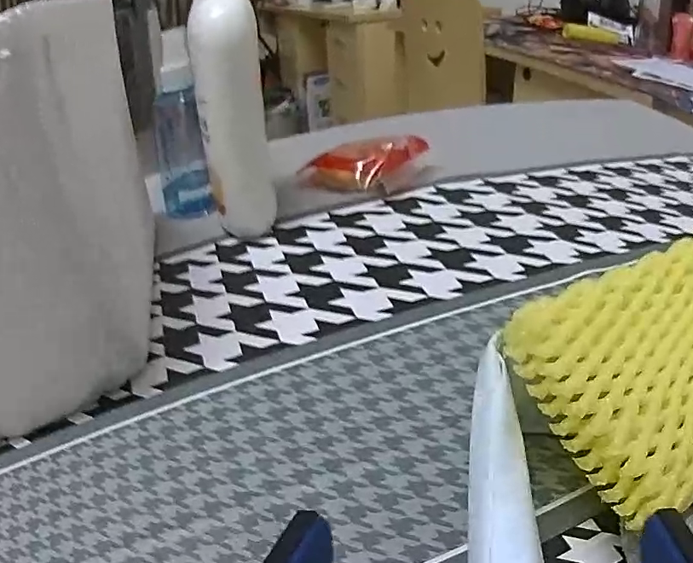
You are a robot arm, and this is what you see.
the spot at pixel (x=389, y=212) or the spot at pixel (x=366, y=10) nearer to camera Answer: spot at pixel (x=389, y=212)
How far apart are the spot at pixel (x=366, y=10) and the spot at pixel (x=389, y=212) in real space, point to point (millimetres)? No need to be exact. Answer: 1617
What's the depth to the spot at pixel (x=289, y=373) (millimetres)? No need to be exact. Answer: 210
